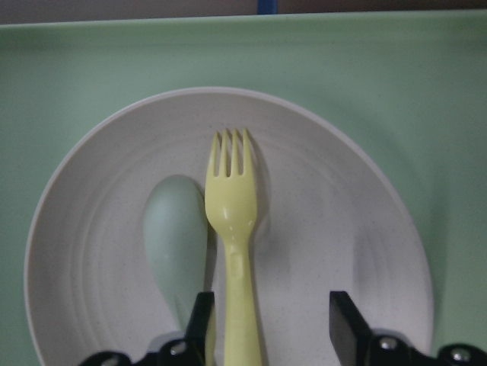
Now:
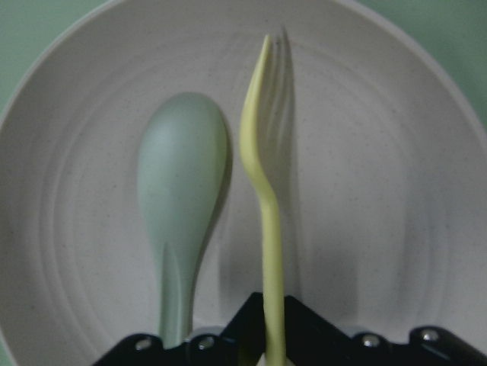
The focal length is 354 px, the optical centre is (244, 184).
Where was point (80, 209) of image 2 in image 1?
[104, 261]
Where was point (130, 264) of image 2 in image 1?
[146, 305]
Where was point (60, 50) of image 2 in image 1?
[89, 142]
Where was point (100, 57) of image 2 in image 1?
[119, 144]
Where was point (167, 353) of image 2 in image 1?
on the gripper
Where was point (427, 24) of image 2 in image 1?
[375, 109]
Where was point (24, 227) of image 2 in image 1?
[60, 278]
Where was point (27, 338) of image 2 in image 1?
out of view
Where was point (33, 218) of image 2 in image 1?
[67, 270]
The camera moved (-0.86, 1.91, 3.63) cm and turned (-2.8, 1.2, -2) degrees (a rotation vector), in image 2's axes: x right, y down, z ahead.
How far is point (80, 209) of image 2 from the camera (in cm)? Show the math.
In image 1: (104, 261)
Lens distortion: small
With the camera's turn undone = (104, 261) rotated by (2.8, -1.2, 2) degrees = (94, 239)
Parallax in y = 239 - 209 = 30 px
Pixels from centre = 239 - 184 = 55 px
Depth = (focal length × move down - pixels from centre × move ahead) / parallax = (354 × 1.91 - 55 × 3.63) / 30 = (676.14 - 199.65) / 30 = 476.49 / 30 = 15.9 cm
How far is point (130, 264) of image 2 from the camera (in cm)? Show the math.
In image 1: (146, 305)
Lens distortion: small
With the camera's turn undone = (146, 305) rotated by (2.8, -1.2, 2) degrees = (136, 283)
Parallax in y = 283 - 264 = 19 px
Pixels from centre = 283 - 184 = 99 px
Depth = (focal length × move down - pixels from centre × move ahead) / parallax = (354 × 1.91 - 99 × 3.63) / 19 = (676.14 - 359.37) / 19 = 316.77 / 19 = 16.7 cm
